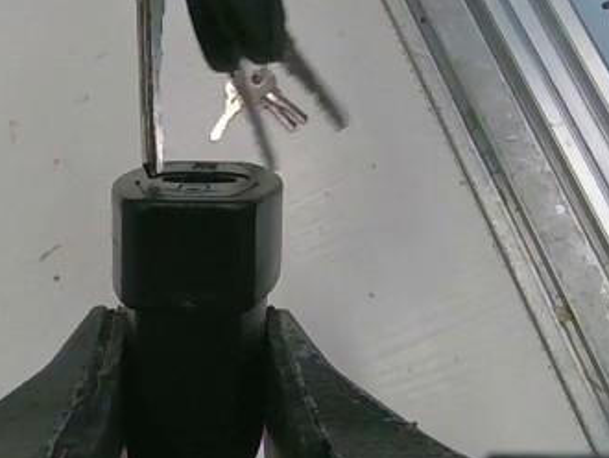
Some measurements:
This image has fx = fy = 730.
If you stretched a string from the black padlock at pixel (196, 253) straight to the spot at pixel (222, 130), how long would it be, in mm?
321 mm
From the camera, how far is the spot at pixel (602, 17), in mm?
The camera is 414 mm from the spot at pixel (602, 17).
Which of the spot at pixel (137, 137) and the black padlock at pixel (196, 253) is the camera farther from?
Farther: the spot at pixel (137, 137)
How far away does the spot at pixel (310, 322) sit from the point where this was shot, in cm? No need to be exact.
Close to 39 cm.
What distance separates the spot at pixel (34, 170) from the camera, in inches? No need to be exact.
I'd estimate 17 in.
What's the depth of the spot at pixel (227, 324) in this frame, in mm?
Depth: 107 mm.
